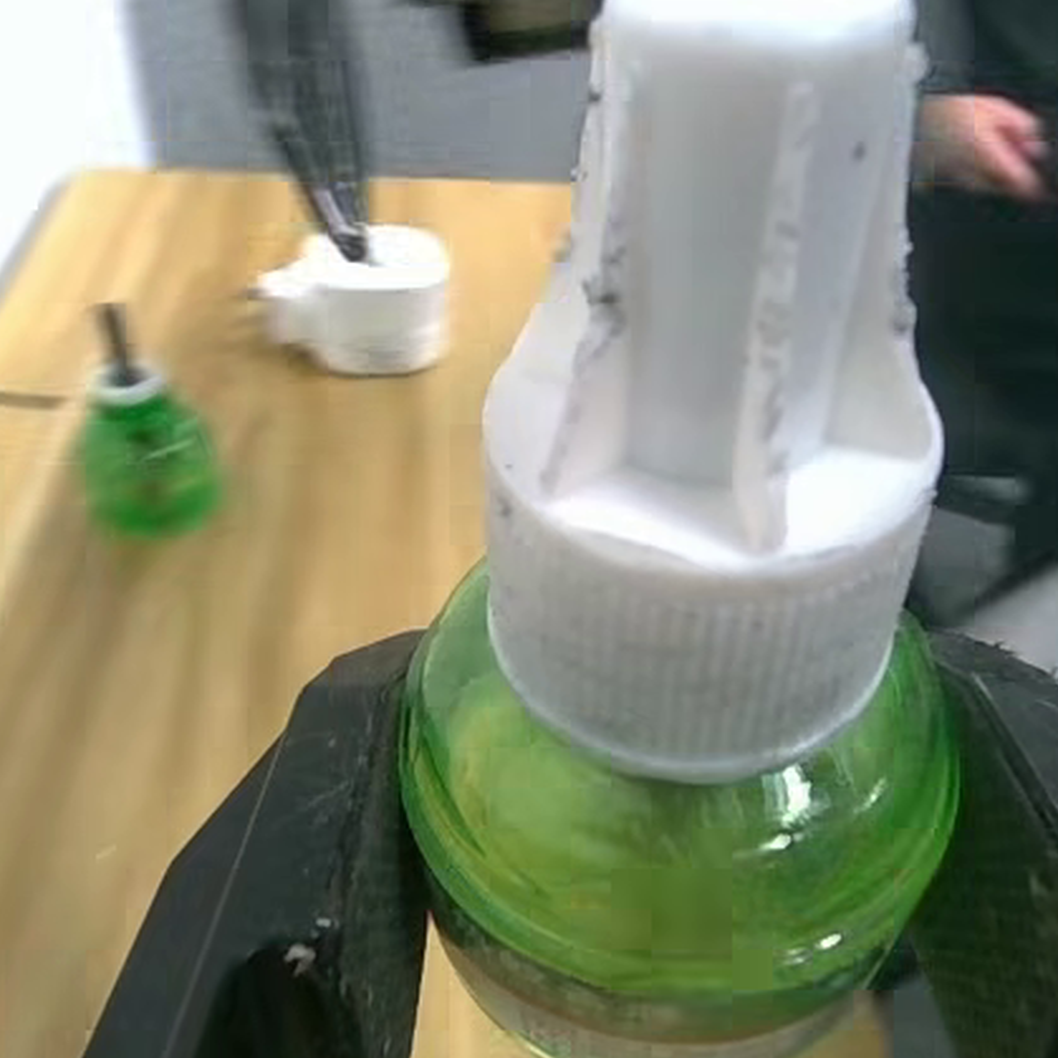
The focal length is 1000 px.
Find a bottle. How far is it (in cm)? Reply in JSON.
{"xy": [147, 445], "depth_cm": 31.7}
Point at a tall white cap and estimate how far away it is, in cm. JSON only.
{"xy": [713, 433], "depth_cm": 5.5}
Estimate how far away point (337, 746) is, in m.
0.070
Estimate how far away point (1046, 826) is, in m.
0.063
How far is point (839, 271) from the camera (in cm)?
5.3
